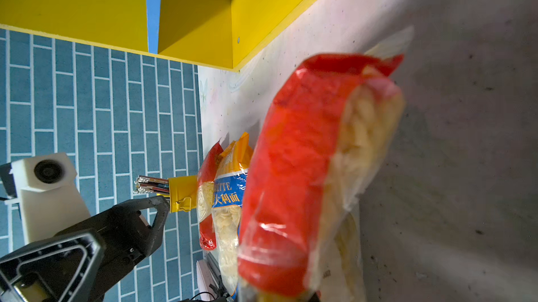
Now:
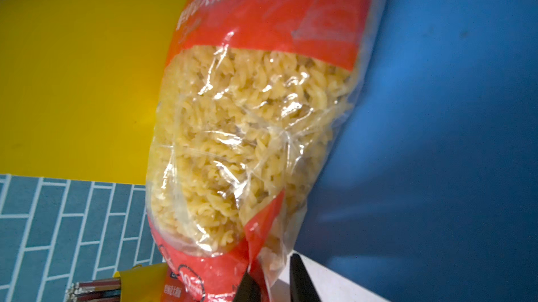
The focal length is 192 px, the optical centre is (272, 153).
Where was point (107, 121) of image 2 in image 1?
[80, 0]
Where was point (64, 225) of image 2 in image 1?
[134, 160]
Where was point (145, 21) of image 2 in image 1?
out of view
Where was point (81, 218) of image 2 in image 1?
[143, 155]
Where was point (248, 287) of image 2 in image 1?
on the gripper
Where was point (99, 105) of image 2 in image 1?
out of view
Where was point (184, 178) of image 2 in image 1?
out of view
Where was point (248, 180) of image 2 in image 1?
out of view
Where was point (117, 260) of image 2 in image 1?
hidden
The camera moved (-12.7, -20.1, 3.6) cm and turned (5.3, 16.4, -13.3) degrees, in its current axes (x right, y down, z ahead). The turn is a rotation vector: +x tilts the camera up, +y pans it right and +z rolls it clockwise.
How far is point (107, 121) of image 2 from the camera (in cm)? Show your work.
Match in image 1: (80, 0)
Lens distortion: small, but non-square pixels can throw off triangulation
Depth ~ 15.7 cm
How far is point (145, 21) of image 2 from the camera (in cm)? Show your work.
Match in image 1: out of view, so can't triangulate
Depth ~ 16.8 cm
